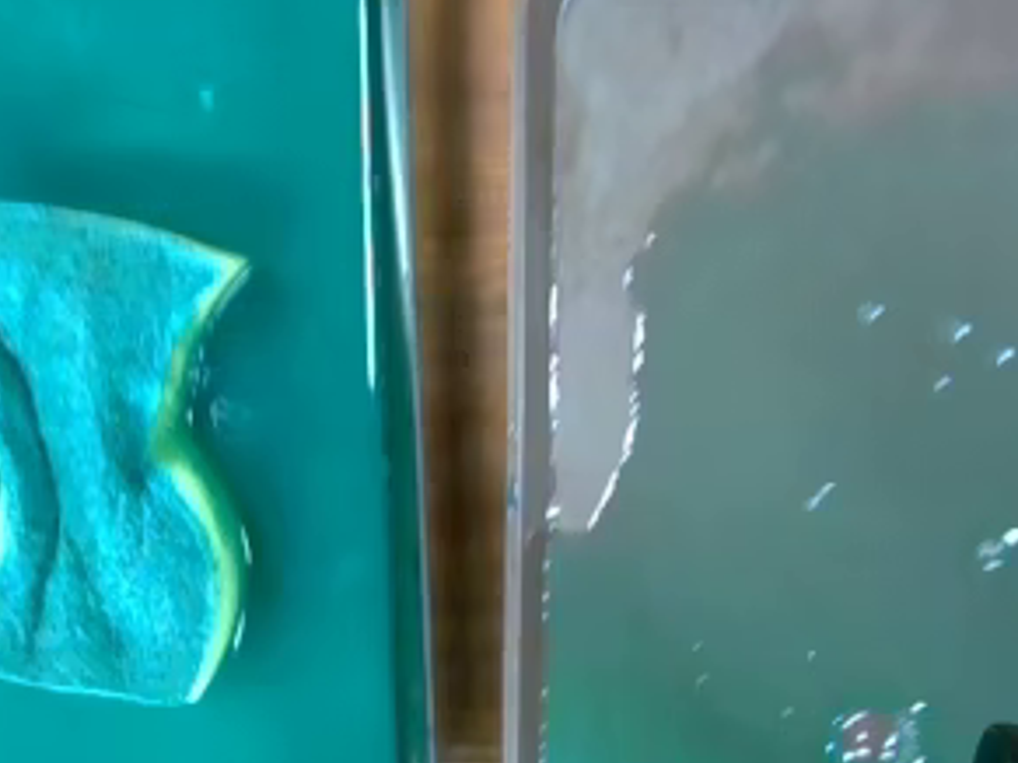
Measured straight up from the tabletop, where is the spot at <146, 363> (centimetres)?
Its height is 3.1 centimeters.
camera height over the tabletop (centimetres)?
The camera is at 29.4 centimeters.
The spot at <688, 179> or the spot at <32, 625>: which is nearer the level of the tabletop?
The spot at <688, 179> is lower.
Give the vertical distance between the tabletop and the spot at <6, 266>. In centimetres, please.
Its height is 3.2 centimeters.
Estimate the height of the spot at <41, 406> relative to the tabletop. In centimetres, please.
Its height is 3.1 centimeters.
